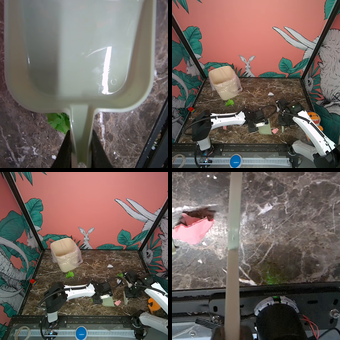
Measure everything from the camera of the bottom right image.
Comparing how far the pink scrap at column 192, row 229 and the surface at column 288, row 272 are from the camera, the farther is the surface at column 288, row 272.
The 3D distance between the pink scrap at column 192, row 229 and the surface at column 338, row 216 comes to 7 inches.
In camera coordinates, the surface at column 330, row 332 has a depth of 13 inches.
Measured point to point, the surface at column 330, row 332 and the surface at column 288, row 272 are 5 inches apart.
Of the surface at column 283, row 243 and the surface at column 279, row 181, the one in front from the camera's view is the surface at column 279, row 181.
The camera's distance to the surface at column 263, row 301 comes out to 11 inches.
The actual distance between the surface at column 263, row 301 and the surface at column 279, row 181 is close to 6 inches.
